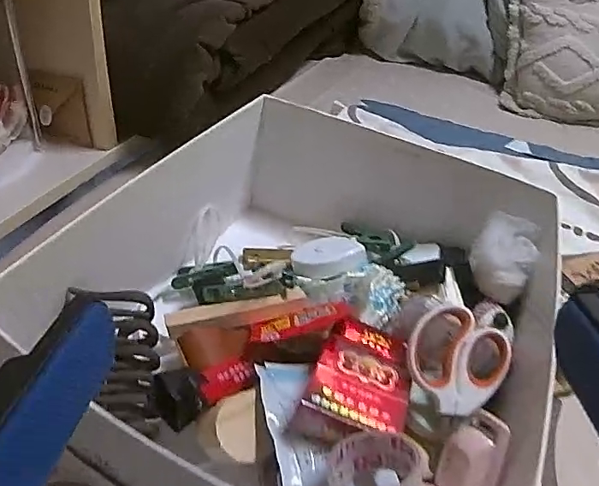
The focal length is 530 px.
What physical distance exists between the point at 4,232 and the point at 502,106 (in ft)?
2.576

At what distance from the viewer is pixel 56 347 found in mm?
91

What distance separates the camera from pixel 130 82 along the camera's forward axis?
1.809 feet

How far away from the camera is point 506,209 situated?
15.36 inches

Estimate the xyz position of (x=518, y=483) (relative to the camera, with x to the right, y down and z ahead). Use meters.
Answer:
(0.092, 0.109, 0.200)

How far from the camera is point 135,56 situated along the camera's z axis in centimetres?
54.4

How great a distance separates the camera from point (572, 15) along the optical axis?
72.1 centimetres

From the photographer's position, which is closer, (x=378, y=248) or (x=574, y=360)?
(x=574, y=360)

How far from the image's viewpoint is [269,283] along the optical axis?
1.174ft

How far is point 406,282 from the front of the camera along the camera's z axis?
362mm

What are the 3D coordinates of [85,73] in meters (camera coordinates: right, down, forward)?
(-0.237, -0.177, 0.520)

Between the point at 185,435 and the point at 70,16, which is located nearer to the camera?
the point at 185,435

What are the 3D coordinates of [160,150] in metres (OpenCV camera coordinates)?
(-0.174, -0.111, 0.631)

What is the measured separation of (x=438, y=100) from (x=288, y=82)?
25.2cm

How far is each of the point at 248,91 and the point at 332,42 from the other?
0.996 ft

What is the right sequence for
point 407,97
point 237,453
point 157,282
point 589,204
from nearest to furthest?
1. point 237,453
2. point 157,282
3. point 589,204
4. point 407,97

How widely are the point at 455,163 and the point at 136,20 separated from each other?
1.318 feet

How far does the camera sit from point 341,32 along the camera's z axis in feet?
3.028

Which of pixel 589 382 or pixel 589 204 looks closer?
pixel 589 382

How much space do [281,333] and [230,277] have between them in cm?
8.6

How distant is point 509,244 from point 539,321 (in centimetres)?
8.3

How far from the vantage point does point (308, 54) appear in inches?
33.64

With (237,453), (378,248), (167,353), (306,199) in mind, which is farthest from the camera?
(306,199)
